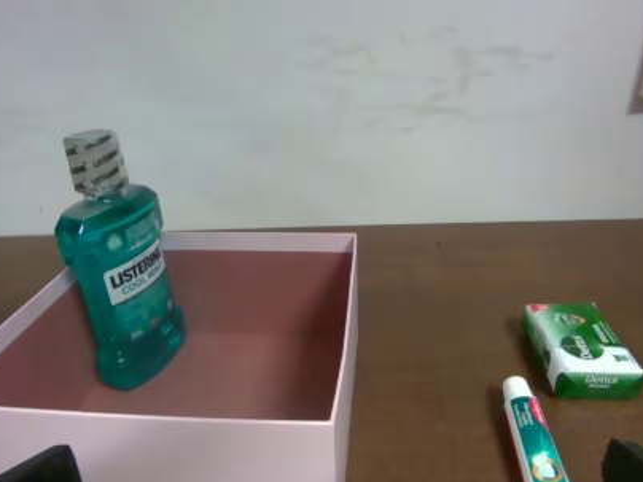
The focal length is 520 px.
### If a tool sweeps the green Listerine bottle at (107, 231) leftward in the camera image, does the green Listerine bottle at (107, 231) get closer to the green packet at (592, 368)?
No.

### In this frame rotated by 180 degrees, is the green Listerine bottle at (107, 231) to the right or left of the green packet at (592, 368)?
Right.

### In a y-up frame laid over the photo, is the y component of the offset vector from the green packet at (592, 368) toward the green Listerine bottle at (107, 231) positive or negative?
Positive.

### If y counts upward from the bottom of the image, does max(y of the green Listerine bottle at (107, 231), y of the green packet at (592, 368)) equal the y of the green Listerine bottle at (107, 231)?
Yes.

